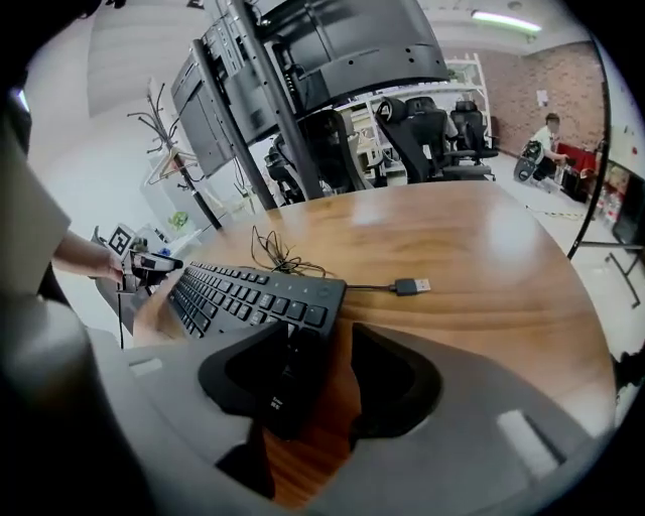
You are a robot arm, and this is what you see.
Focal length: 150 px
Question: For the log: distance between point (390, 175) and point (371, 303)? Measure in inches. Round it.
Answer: 120 in.

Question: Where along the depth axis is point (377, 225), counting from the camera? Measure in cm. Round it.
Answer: 24 cm.

